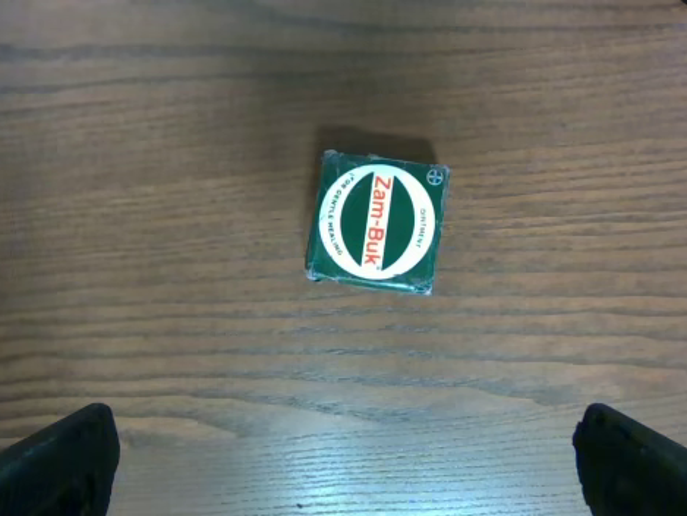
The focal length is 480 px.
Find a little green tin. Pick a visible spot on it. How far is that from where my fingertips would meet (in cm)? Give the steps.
Where the fingertips would meet: pixel (336, 432), depth ~ 9.5 cm
Little green tin: pixel (375, 235), depth ~ 23.0 cm
Ahead = object depth - fingertip depth = 23.0 - 9.5 = 13.5 cm
Right of the fingertips ~ 1.7 cm
Down from the fingertips ~ -4.8 cm
Total distance = sqrt(ahead**2 + right**2 + down**2) = sqrt(13.5**2 + 1.7**2 + (-4.8)**2) = 14.4 cm
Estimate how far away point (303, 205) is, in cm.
25.9
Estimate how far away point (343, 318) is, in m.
0.26
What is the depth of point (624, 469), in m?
0.08
